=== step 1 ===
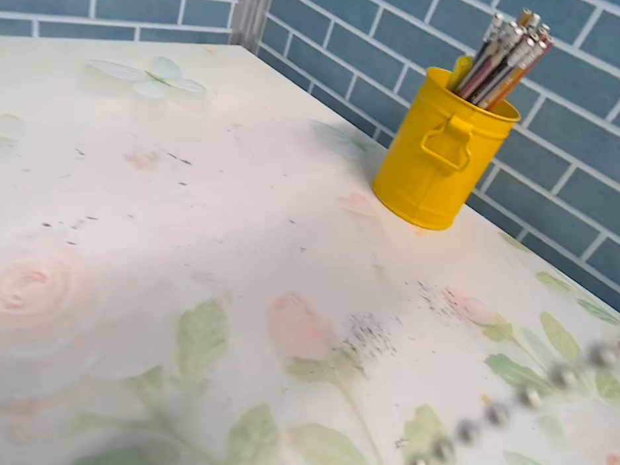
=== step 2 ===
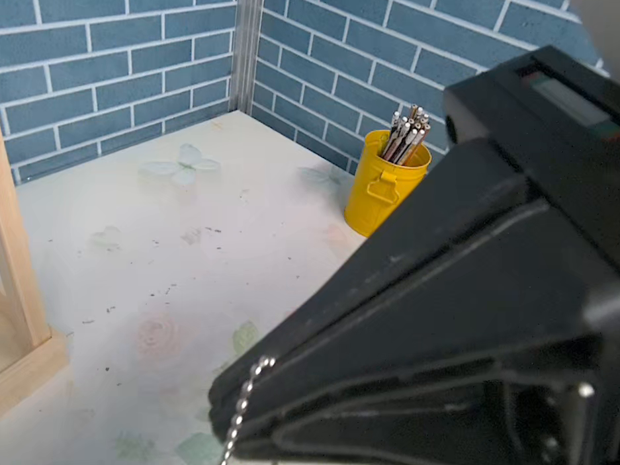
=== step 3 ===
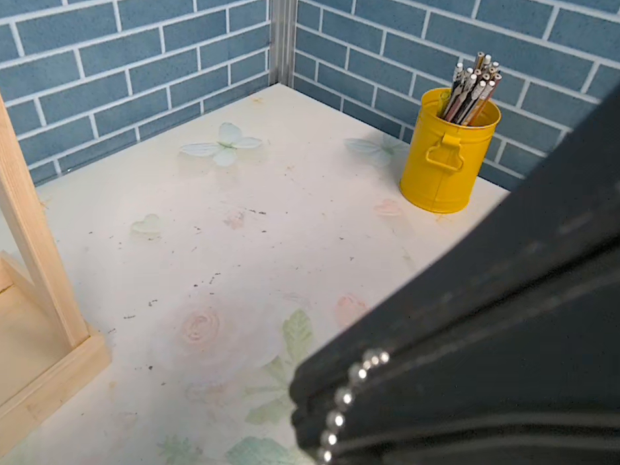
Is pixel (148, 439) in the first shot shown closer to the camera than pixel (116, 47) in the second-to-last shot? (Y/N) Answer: Y.
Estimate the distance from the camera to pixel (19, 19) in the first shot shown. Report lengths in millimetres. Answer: 449 millimeters.
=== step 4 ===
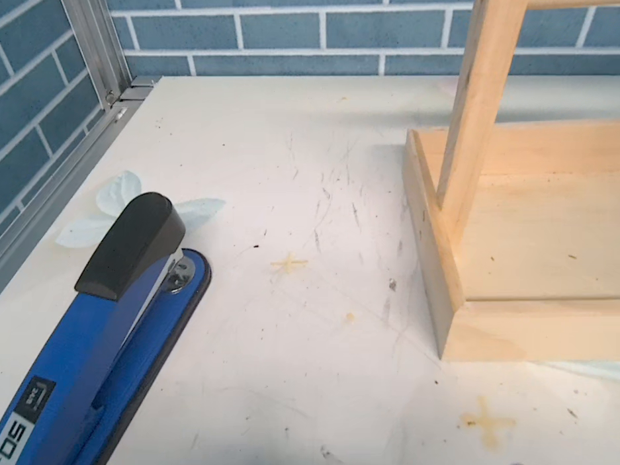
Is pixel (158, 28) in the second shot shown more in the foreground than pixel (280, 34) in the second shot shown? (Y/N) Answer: Y.
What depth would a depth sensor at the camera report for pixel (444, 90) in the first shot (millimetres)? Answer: 370 millimeters.
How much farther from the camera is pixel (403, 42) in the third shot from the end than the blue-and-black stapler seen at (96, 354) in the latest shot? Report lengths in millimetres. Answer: 460 millimeters.
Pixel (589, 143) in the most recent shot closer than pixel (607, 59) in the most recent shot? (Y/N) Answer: Y.
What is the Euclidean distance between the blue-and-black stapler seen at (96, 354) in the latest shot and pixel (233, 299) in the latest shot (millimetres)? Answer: 85 millimeters.
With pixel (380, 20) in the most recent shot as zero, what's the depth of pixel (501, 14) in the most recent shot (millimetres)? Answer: -251 millimeters.
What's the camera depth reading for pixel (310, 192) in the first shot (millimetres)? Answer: 398 millimeters.
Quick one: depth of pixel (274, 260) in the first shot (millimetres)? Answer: 313 millimeters.
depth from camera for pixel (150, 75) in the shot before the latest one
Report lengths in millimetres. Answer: 632 millimeters.
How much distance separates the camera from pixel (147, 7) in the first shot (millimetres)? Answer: 550 millimeters.
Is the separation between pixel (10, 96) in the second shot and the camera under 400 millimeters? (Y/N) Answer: N.
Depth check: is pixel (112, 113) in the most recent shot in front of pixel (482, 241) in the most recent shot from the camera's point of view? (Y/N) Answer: N.
